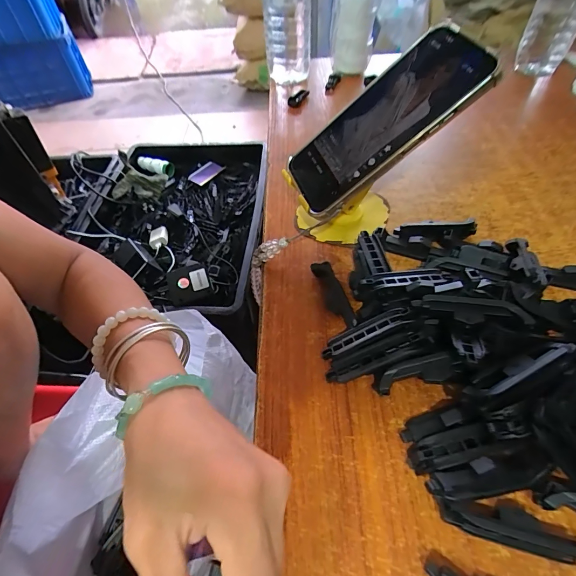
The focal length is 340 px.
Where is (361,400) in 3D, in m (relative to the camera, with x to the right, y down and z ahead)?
(0.051, 0.079, 0.240)

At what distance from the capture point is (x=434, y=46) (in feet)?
0.90

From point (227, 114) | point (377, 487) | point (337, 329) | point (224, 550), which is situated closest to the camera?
point (224, 550)

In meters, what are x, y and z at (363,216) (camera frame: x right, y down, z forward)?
(0.077, -0.074, 0.351)

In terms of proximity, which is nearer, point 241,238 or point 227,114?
point 241,238

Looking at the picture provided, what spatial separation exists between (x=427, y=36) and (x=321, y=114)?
217 mm

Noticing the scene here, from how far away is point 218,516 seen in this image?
0.13 m

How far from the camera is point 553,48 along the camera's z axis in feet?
1.67

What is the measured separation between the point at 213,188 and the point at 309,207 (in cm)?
71.8

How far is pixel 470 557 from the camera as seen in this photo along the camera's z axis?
186 mm

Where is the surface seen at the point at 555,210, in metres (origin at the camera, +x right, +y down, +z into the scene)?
(0.273, -0.079, 0.351)

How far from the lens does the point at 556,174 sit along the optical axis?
0.39 m

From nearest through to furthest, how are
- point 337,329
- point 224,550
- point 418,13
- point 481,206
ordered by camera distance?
point 224,550 < point 337,329 < point 481,206 < point 418,13

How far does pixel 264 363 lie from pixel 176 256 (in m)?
0.61

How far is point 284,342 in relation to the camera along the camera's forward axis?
0.27 meters

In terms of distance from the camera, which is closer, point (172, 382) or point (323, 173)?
point (172, 382)

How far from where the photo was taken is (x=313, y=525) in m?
0.20

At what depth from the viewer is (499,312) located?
0.23 m

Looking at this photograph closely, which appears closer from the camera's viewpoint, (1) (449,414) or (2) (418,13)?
(1) (449,414)

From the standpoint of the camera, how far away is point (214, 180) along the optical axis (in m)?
0.96

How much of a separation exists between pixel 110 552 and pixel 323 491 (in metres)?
0.34

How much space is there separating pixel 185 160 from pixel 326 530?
1007 millimetres

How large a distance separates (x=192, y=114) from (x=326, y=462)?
195.0cm
